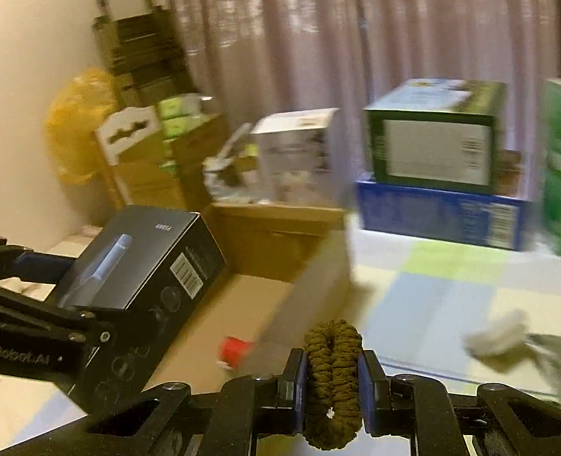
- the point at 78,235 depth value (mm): 1687
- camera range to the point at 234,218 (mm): 591
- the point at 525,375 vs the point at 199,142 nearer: point at 525,375
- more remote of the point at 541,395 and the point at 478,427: point at 541,395
